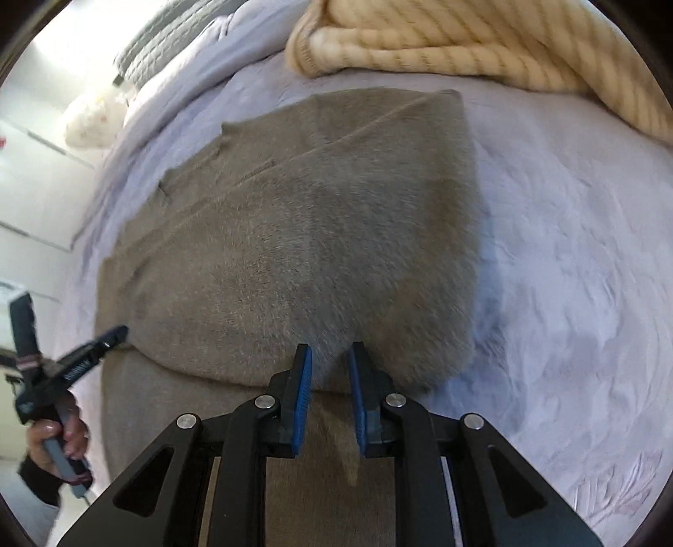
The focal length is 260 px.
As far as I can tell, point 532,411 is 7.6 cm from the camera.
As far as I can tell, point 227,295 is 14.9 cm from the camera.
As far as I can tell, point 255,290 is 14.0 cm from the camera.
As far as I can tell, point 414,267 is 10.4 cm from the camera.
As far as I can tell, point 299,202 is 13.5 cm from the camera.
As far as I can tell, point 351,68 is 15.4 cm from the camera.
The distance between the lens and point 186,168 is 22.8 cm.
The distance from point 227,295 to point 299,202 is 7.0 cm.
